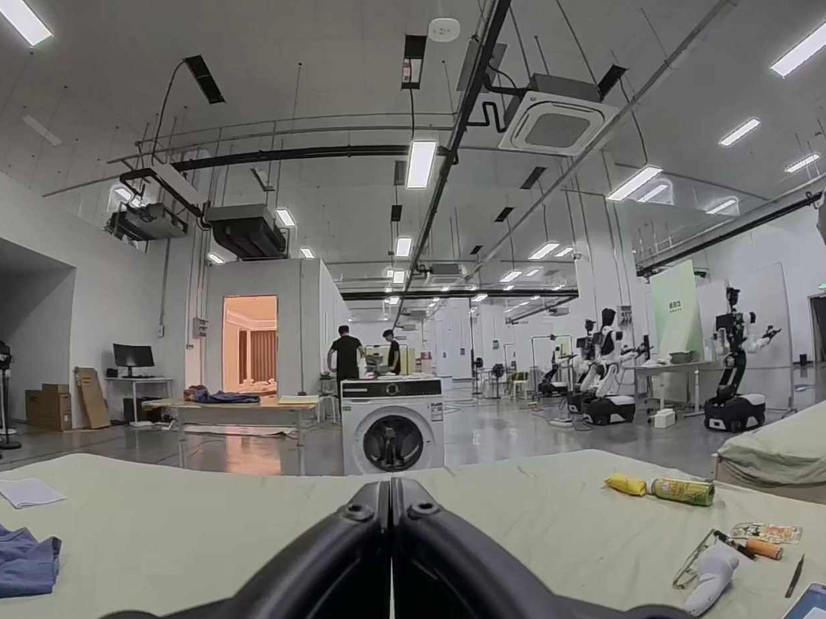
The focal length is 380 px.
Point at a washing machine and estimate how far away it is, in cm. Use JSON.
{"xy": [393, 416], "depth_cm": 216.5}
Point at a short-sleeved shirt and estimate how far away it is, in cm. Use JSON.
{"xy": [345, 349], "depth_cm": 635.9}
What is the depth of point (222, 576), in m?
0.488
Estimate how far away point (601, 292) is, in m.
6.761
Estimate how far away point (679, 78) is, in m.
4.316
